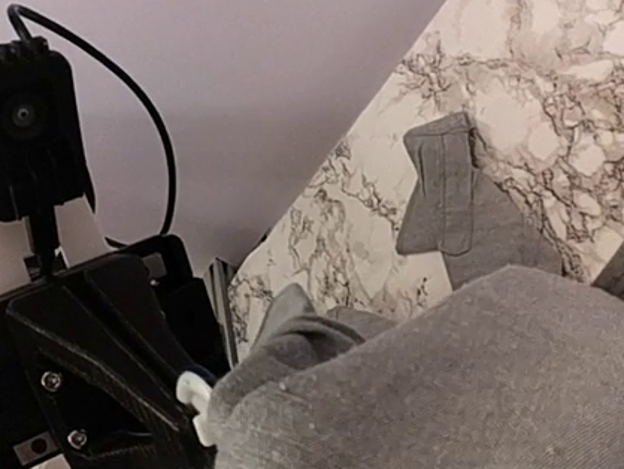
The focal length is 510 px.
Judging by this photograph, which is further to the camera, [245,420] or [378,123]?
[378,123]

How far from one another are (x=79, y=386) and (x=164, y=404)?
0.05 m

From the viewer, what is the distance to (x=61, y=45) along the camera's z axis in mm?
510

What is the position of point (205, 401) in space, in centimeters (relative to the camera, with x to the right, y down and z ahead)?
(-2.1, 3.4, 10.1)

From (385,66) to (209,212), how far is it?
0.30 metres

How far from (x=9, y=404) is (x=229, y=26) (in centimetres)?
50.2

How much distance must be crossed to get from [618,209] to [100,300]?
10.73 inches

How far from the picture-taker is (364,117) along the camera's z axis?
1.817ft

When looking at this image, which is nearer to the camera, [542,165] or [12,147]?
[12,147]

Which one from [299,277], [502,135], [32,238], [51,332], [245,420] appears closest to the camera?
[245,420]

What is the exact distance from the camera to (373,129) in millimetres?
528

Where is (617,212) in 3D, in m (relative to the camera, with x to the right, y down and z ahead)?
(0.178, -0.011, 0.265)

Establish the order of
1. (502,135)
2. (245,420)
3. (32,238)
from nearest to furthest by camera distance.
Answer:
(245,420), (32,238), (502,135)

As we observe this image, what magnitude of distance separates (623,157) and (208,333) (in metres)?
0.26

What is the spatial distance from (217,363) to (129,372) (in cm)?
7.8

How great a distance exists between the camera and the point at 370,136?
529 mm

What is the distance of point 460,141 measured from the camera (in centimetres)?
39.5

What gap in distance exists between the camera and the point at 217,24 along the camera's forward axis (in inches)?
21.61

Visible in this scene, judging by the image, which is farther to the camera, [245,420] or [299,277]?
[299,277]

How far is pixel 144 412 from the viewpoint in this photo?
0.376 ft

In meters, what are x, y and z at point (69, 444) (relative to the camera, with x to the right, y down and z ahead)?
(-0.077, 0.069, 0.144)

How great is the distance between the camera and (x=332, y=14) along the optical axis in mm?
575

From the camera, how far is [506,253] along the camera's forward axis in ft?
1.04
